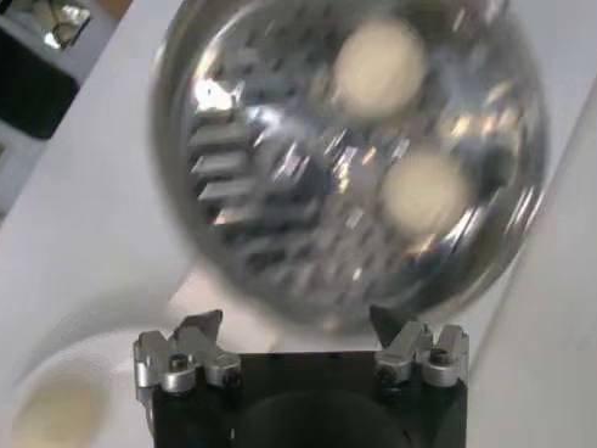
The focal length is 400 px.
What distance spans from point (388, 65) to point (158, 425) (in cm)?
30.8

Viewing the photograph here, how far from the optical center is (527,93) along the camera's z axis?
314 millimetres

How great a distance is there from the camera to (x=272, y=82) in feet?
1.143

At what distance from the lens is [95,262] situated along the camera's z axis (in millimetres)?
451

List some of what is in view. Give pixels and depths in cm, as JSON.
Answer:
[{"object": "steamer", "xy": [260, 183], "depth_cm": 34.2}]

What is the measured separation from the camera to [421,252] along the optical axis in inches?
14.11

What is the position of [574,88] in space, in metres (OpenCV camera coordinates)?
(0.395, -0.194, 0.583)

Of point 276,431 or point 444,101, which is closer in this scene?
point 276,431

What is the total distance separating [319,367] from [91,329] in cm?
38.8

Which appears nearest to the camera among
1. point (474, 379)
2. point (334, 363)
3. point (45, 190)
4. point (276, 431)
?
point (276, 431)

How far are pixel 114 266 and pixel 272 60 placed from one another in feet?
0.948

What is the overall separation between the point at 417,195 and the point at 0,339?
46.4cm

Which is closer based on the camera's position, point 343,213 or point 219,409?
point 219,409

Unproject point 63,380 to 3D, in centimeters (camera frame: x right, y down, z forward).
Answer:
(-25.5, 17.0, 42.2)

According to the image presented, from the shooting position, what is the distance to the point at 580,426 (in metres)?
0.549

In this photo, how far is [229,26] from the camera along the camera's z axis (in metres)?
0.337

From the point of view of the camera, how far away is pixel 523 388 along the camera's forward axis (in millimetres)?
538

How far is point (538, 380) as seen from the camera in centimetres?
54.1
